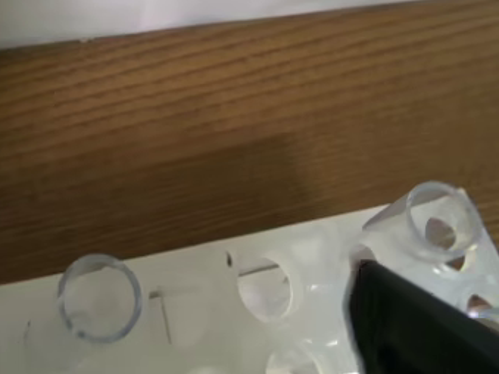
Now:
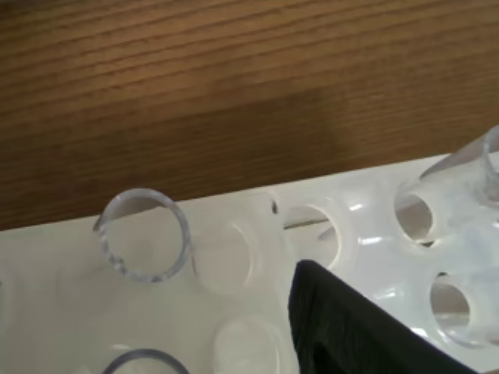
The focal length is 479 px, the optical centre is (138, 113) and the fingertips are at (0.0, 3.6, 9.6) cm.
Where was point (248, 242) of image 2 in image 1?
[206, 296]
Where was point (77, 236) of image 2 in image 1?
[45, 296]
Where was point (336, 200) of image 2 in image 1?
[287, 251]
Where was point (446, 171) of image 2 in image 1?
[386, 221]
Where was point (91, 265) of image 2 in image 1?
[53, 326]
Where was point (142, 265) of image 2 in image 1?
[106, 323]
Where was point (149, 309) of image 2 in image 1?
[111, 365]
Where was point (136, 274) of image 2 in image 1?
[92, 336]
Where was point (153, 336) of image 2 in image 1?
out of view
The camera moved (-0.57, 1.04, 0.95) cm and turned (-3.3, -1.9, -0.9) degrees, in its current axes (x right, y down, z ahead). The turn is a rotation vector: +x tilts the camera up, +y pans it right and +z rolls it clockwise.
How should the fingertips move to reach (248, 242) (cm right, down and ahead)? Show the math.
In image 1: (206, 296)
Lens distortion: small
Without the rotation = (206, 296) rotated by (3.3, 1.9, 0.9) degrees = (218, 267)
Shift in x = 218 - 248 = -30 px
Pixels from centre = 218 - 138 = 80 px
Depth = (focal length * move right - pixels from centre * move ahead) / shift = (479 * (-0.57) - 80 * 0.95) / (-30) = (-273.03 - 76) / (-30) = -349.03 / (-30) = 11.6 cm
Right of the camera = (x - centre x) * depth / focal length = (248 - 138) * 11.6 / 479 = 2.7 cm
Down from the camera = (y - centre y) * depth / focal length = (242 - 113) * 11.6 / 479 = 3.1 cm
From the fingertips = (right, down, depth) - fingertips = (2.7, 3.1, 11.6) - (0.0, 3.6, 9.6) = (2.7, -0.5, 2.0) cm
Between the fingers? no
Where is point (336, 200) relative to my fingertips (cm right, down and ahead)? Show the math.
In image 1: (287, 251)
Lens distortion: small
Without the rotation = (287, 251) rotated by (3.3, 1.9, 0.9) degrees = (300, 225)
Shift in x = 300 - 336 = -36 px
Pixels from centre = 300 - 138 = 162 px
Depth = (focal length * move right - pixels from centre * move ahead) / shift = (479 * (-0.57) - 162 * 0.95) / (-36) = (-273.03 - 153.9) / (-36) = -426.93 / (-36) = 11.9 cm
Right of the camera = (x - centre x) * depth / focal length = (336 - 138) * 11.9 / 479 = 4.9 cm
Down from the camera = (y - centre y) * depth / focal length = (200 - 113) * 11.9 / 479 = 2.2 cm
From the fingertips = (right, down, depth) - fingertips = (4.9, 2.2, 11.9) - (0.0, 3.6, 9.6) = (4.9, -1.4, 2.3) cm
Between the fingers? no
